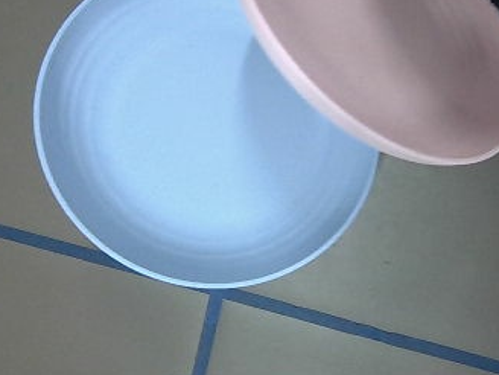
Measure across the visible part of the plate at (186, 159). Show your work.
True span ≈ 19.6 cm
Edges: (80, 4), (290, 270)
Apparent span = √((290 − 80)² + (270 − 4)²) = 339 px
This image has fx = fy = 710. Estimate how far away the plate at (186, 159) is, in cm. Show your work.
Distance from the camera = focal length × true span / apparent span = 710 × 19.6 / 339 = 41.1 cm
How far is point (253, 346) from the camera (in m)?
0.520
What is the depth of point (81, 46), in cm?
41.8
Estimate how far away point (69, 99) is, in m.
0.418
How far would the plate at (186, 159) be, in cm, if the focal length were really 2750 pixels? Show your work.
Distance from the camera = focal length × true span / apparent span = 2750 × 19.6 / 339 = 159.0 cm
